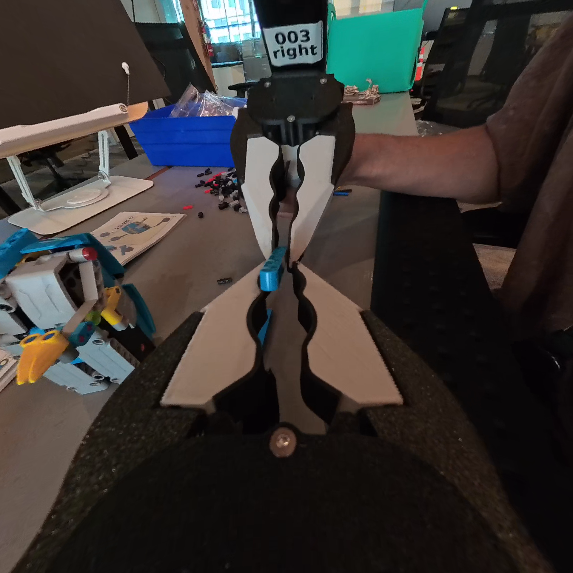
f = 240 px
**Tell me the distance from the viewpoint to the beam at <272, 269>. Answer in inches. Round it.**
4 in

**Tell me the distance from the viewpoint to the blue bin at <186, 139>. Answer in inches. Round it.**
21 in

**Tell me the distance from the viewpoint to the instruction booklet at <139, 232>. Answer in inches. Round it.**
15 in

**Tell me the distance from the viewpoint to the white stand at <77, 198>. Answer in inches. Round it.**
18 in

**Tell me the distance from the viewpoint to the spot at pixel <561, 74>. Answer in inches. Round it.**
8 in

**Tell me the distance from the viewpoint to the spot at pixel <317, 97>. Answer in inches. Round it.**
7 in

